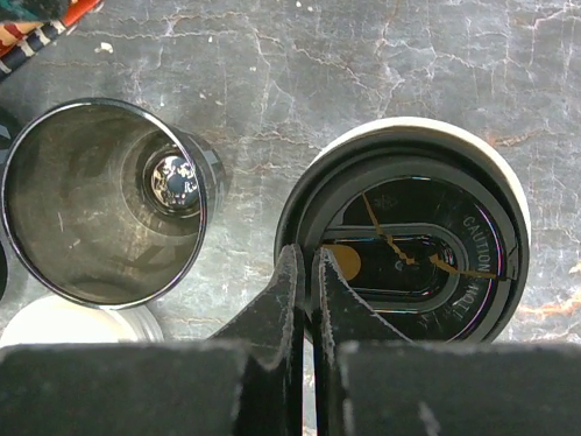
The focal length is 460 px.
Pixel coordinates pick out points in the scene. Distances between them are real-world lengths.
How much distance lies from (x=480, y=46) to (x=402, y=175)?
15.6 centimetres

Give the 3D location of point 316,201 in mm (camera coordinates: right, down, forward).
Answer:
(9, -6, 152)

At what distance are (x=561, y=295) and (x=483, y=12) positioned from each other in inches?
6.98

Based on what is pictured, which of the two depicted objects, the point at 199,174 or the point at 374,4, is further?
the point at 374,4

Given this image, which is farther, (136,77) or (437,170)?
(136,77)

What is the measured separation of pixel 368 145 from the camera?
0.152m

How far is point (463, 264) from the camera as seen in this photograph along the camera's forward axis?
0.147 m

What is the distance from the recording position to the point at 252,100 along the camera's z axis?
270 mm

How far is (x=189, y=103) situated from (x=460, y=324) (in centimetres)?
20.0

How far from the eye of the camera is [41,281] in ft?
0.662

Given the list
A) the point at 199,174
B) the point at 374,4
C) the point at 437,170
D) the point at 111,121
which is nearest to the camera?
the point at 437,170

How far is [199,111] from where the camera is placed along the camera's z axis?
0.901ft

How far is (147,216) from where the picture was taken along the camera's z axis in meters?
0.289

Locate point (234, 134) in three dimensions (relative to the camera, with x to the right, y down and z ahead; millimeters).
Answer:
(-33, -50, 275)

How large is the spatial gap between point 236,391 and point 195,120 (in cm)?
25.7

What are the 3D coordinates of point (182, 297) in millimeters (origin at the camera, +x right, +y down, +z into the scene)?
(-69, 51, 299)

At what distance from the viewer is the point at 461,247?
14.6 cm

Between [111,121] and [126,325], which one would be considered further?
[126,325]

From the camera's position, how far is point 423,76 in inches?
10.13

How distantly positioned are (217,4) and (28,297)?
0.735 feet

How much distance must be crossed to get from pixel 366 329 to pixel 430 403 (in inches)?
2.07

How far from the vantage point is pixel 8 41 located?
0.265 metres

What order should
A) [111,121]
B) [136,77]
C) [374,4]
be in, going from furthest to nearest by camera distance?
[136,77]
[374,4]
[111,121]
